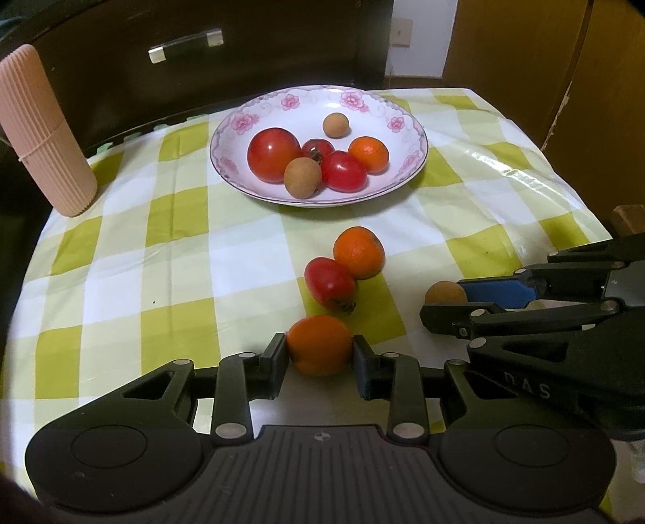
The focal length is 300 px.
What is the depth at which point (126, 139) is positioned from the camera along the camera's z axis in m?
0.30

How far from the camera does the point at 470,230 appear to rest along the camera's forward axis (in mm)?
218

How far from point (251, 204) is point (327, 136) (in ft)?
0.34

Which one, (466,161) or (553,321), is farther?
(466,161)

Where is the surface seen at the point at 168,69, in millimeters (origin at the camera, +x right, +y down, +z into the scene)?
(-192, -256, 280)

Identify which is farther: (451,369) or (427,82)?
(427,82)

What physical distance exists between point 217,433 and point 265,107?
0.30m

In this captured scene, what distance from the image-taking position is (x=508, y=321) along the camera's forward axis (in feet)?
0.34

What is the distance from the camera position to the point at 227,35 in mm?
271

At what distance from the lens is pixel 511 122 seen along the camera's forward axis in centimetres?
29.5

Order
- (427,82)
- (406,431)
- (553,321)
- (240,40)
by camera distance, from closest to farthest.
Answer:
(406,431) → (553,321) → (240,40) → (427,82)

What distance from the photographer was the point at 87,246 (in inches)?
8.31

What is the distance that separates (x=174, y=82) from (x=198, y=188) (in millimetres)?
196

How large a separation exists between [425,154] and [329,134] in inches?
3.80

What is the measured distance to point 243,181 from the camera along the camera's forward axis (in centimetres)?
22.2

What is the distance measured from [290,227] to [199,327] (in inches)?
3.82

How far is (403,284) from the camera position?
0.20m

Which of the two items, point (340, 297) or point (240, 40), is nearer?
point (340, 297)

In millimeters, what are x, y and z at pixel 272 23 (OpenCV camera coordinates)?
(-61, -311, 276)

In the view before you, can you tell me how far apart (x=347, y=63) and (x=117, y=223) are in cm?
36.1

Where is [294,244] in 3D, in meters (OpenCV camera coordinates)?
(-0.019, -0.020, 0.213)

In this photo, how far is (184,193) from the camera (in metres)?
0.24

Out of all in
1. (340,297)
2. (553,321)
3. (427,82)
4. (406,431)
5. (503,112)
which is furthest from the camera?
(427,82)
